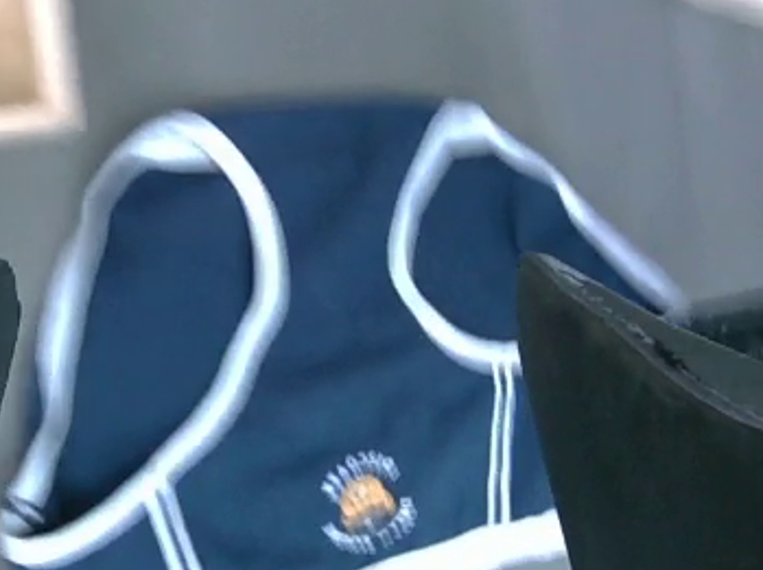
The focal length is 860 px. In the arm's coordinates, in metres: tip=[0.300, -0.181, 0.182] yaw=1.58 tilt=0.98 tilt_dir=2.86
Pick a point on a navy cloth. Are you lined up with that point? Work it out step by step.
Navy cloth: pixel (348, 466)
Where the gripper would land if lowered straight down: (82, 241)
Error right in the picture ≈ 0.109 m
Error up in the picture ≈ -0.092 m
Picture right, in the arm's axes = (cos(yaw), sin(yaw)) = (cos(1.58), sin(1.58)) = (-0.009, 1.000)
Picture up, in the arm's axes = (-sin(yaw), cos(yaw)) = (-1.000, -0.009)
Move = error right × picture right + error up × picture up = 0.109 × (-0.009, 1.000) + (-0.092) × (-1.000, -0.009) = (0.091, 0.110) m
Goal = tip + move = (0.300, -0.181) + (0.091, 0.110) = (0.391, -0.071) m
Distance to move = √(0.091² + 0.110²) = 0.143 m
Lined up (within 0.02 m)? 0.143 ≥ 0.02, so no
